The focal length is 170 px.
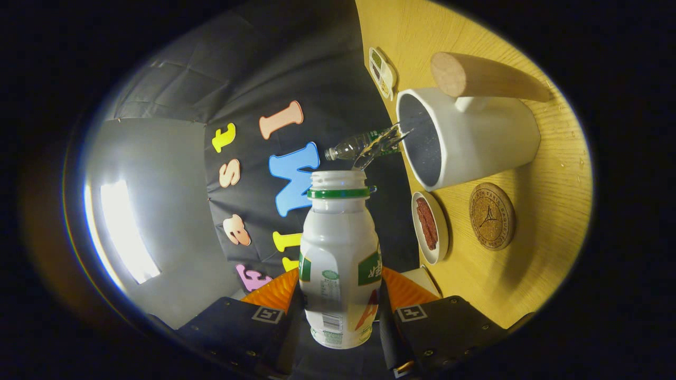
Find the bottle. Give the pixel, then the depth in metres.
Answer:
[340,263], 0.088 metres

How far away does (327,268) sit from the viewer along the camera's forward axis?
0.089 metres

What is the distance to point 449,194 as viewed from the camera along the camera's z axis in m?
0.251

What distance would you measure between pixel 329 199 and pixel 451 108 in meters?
0.084

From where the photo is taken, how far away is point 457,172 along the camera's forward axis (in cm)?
7.5

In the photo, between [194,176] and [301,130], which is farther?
[194,176]

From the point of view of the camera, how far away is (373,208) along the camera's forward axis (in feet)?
2.528

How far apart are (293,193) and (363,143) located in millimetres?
593

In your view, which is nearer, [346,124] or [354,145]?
[354,145]

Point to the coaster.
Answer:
(491,216)

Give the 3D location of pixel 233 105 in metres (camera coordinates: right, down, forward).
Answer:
(-0.669, -0.641, 0.764)

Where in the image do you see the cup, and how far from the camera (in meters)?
(464, 140), 0.064 meters

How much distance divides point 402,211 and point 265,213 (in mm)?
716

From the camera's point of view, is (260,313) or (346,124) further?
(346,124)

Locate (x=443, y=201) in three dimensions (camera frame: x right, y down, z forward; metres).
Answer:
(0.188, 0.010, 0.284)

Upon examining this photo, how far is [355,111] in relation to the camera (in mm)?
722

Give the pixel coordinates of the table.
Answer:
(549, 211)

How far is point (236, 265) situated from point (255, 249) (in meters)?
0.312

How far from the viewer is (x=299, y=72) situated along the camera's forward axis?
0.650 metres

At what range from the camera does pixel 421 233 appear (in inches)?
16.16

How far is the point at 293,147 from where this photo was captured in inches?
31.95
